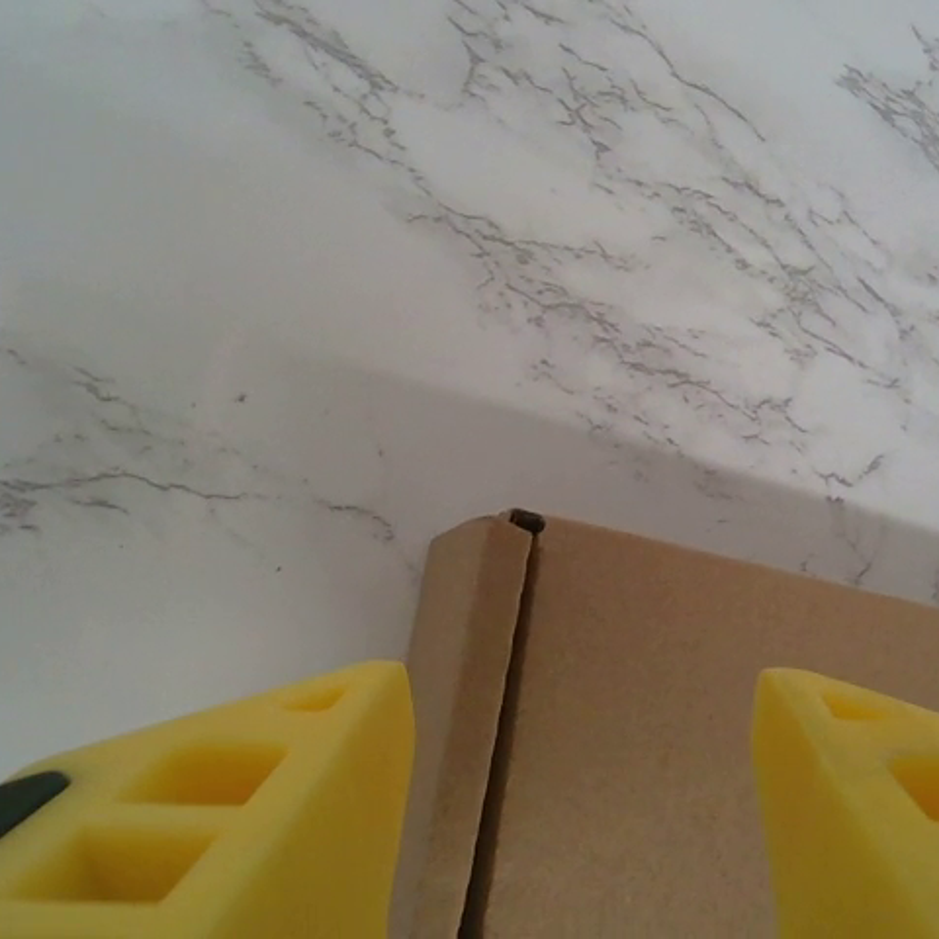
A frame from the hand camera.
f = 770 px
[request] What's the remaining forward stroke to the cardboard @ x=738, y=685 in inches? Roughly is fine. Tell me briefly.
[reply] The cardboard @ x=738, y=685: 2 inches.
[request] Does the extended centerline of the gripper come within 1.1 inches of the cardboard @ x=738, y=685? Answer yes or no.
[reply] no
